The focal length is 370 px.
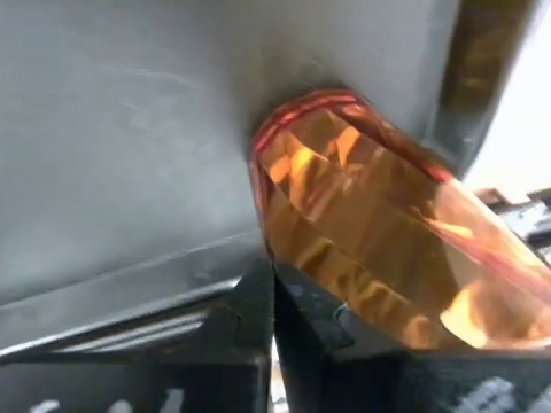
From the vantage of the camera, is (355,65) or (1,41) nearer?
(1,41)

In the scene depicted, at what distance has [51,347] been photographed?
0.209 m

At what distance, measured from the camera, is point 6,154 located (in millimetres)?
133

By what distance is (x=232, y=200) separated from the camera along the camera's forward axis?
188 millimetres

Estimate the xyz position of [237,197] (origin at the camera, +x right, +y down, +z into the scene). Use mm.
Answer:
(-20, -4, 188)

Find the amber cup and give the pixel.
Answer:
[380, 228]

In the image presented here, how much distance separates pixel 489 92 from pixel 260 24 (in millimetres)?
105

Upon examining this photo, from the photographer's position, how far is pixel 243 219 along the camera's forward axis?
20.2 centimetres

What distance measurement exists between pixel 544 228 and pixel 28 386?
0.349 m

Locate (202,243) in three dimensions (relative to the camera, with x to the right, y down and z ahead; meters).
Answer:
(-0.041, 0.021, 0.208)

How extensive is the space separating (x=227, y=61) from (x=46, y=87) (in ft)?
0.207

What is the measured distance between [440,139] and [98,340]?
0.225 m

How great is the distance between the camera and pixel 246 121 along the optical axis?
0.155 m

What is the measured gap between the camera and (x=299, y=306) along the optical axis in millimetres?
80

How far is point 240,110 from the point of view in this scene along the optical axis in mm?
150

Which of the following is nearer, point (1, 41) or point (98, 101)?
point (1, 41)

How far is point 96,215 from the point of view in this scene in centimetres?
17.0

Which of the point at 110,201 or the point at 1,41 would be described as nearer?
the point at 1,41
